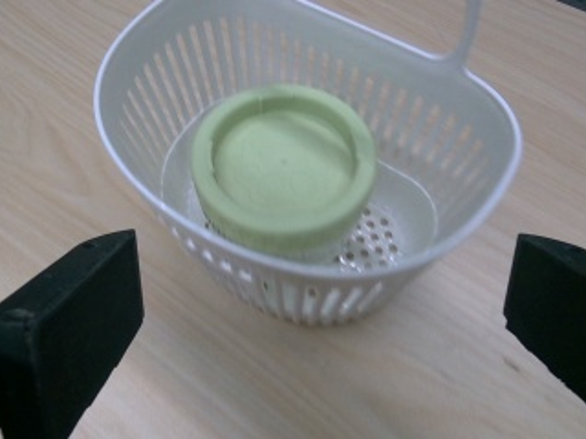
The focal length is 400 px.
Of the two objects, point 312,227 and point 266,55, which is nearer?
point 312,227

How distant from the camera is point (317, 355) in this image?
0.672 feet

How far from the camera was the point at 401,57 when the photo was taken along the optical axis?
0.538ft

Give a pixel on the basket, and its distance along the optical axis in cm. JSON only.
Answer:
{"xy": [127, 63], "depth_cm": 16.6}

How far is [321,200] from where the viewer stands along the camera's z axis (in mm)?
166

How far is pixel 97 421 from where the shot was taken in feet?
0.620

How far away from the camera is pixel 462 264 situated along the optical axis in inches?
9.02

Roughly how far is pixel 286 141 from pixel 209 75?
7.1 cm

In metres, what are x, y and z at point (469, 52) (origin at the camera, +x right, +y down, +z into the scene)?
(0.136, -0.129, 0.306)

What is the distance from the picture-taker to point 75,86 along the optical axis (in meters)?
0.285

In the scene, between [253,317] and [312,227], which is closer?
[312,227]

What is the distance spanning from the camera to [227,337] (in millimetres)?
208

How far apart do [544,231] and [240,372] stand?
19.5cm

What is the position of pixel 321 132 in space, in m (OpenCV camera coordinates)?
(0.013, -0.039, 0.181)

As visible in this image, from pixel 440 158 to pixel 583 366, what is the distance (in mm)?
130

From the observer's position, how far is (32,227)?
23.5 cm

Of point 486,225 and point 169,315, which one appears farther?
point 486,225

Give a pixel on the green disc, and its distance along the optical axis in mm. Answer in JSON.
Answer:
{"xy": [284, 174], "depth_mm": 171}

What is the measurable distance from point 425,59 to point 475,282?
0.129 meters
